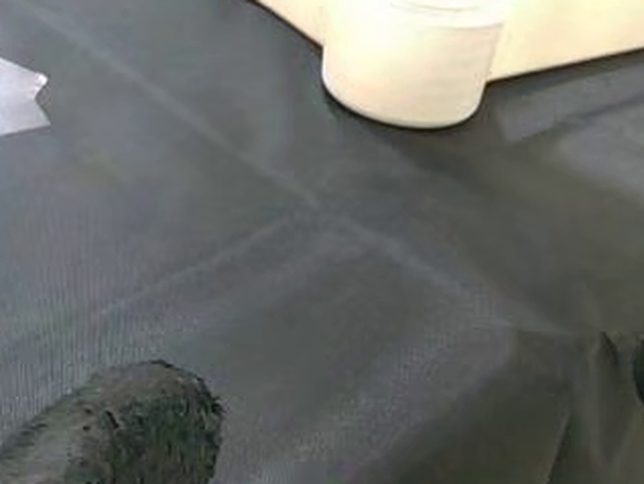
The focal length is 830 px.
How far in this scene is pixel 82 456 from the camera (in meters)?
0.07

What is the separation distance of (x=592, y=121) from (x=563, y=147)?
27mm

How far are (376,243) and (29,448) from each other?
0.504 feet

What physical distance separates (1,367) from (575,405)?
128 mm

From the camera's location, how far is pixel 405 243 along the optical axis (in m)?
0.22

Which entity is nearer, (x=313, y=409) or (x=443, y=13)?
(x=313, y=409)

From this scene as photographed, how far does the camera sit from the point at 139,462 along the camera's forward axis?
79 millimetres

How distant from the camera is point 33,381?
0.17m

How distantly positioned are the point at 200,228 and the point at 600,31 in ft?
0.62

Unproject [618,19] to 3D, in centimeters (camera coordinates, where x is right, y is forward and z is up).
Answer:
(11.7, 32.1, 8.8)

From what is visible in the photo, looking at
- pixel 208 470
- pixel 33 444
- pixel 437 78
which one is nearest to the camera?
pixel 33 444

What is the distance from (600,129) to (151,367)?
234 mm

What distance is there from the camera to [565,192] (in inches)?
9.89

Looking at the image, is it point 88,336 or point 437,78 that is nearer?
point 88,336

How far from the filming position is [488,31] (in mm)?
259

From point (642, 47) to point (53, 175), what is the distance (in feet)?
0.84

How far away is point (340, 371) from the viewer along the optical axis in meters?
0.18

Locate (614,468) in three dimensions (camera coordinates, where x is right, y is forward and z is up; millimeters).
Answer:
(79, 213, -62)

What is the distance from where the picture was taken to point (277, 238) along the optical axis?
0.22 meters

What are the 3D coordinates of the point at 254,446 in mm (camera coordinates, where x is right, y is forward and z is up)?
(-13, 160, -40)

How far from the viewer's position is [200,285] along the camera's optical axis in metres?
0.20

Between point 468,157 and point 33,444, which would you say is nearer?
point 33,444

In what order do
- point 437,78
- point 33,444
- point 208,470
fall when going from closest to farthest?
point 33,444 → point 208,470 → point 437,78
